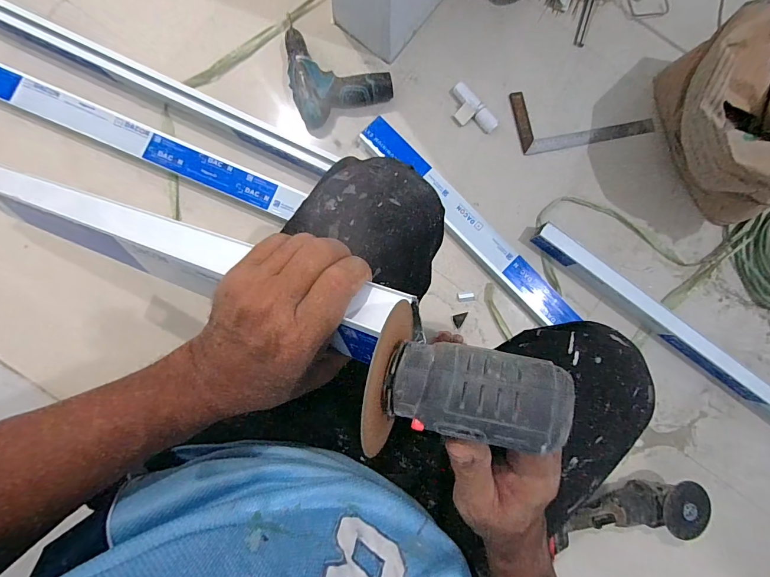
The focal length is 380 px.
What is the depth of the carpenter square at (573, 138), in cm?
80.4
